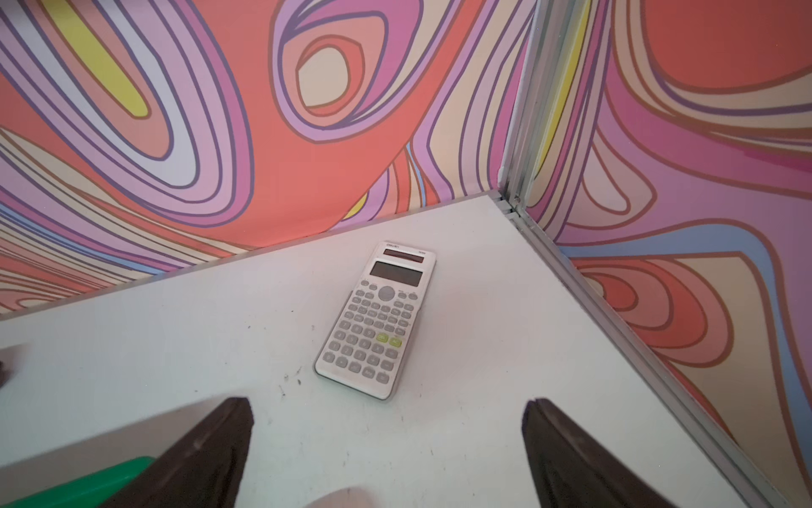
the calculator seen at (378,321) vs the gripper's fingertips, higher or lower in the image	higher
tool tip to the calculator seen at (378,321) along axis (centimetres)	17.4
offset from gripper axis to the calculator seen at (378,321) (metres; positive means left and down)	[0.021, 0.104]
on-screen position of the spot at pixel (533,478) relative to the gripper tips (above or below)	below
